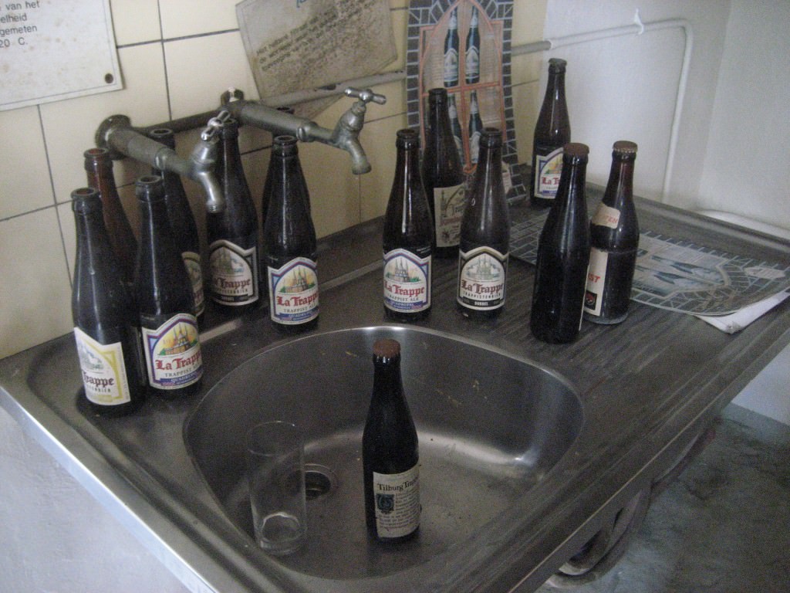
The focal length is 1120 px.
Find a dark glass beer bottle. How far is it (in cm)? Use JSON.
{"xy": [102, 316], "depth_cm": 106.5}
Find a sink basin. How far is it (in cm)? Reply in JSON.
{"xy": [454, 427], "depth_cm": 129.3}
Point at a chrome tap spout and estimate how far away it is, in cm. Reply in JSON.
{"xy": [309, 127], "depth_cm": 116.7}
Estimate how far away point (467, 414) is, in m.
1.28
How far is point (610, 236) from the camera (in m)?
1.23
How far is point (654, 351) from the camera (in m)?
1.23
